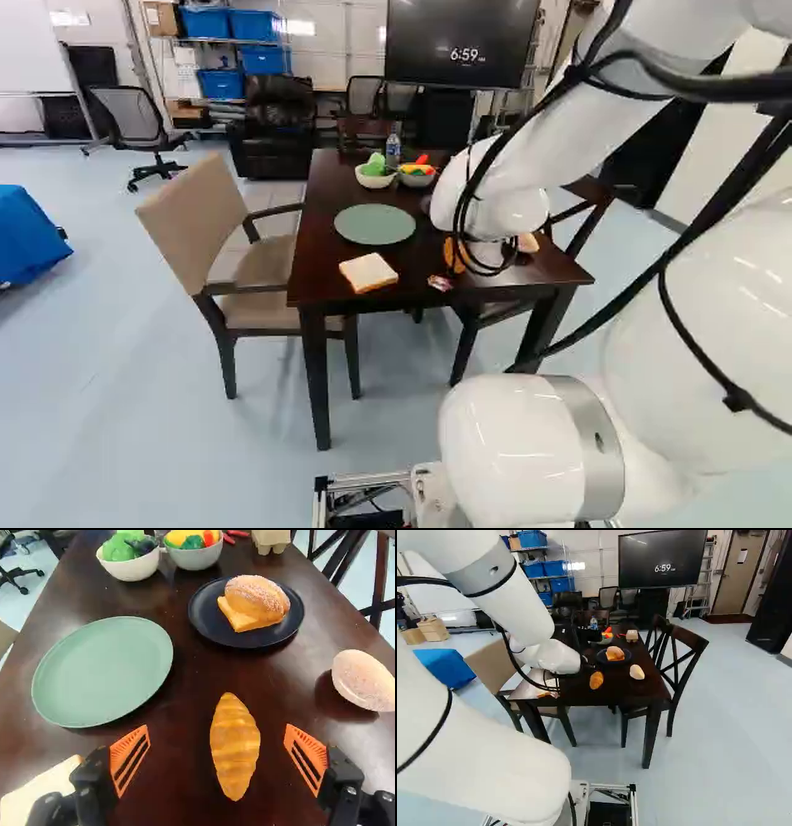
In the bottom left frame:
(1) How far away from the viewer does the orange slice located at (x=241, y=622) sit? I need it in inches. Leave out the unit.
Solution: 14.0
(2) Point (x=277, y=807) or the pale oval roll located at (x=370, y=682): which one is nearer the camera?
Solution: point (x=277, y=807)
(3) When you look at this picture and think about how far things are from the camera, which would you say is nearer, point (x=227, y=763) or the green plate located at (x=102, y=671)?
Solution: point (x=227, y=763)
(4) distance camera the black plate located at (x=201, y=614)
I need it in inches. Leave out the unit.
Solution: 15.9
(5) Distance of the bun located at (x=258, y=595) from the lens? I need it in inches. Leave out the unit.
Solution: 12.3
